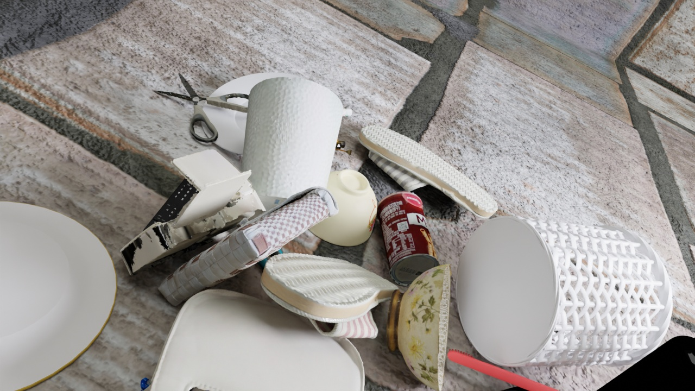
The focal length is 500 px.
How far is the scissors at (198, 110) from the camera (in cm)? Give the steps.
Opposite edges: (169, 91), (212, 143)
Physical span across the line of sight ~ 10.7 cm
Apparent span = sqrt((212 - 169)**2 + (143 - 91)**2) = 67 px
Depth = focal length * physical span / apparent span = 500 * 10.7 / 67 = 79.9 cm
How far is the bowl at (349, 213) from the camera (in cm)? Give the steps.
Opposite edges: (360, 172), (334, 244)
Physical span across the line of sight ~ 11.1 cm
Apparent span = sqrt((360 - 334)**2 + (244 - 172)**2) = 77 px
Depth = focal length * physical span / apparent span = 500 * 11.1 / 77 = 72.1 cm
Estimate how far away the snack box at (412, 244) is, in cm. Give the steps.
Opposite edges: (390, 194), (413, 281)
Physical span across the line of sight ~ 12.8 cm
Apparent span = sqrt((413 - 390)**2 + (281 - 194)**2) = 90 px
Depth = focal length * physical span / apparent span = 500 * 12.8 / 90 = 71.1 cm
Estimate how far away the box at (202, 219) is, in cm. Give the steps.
Opposite edges: (121, 252), (254, 189)
Physical span across the line of sight ~ 15.7 cm
Apparent span = sqrt((254 - 121)**2 + (252 - 189)**2) = 147 px
Depth = focal length * physical span / apparent span = 500 * 15.7 / 147 = 53.4 cm
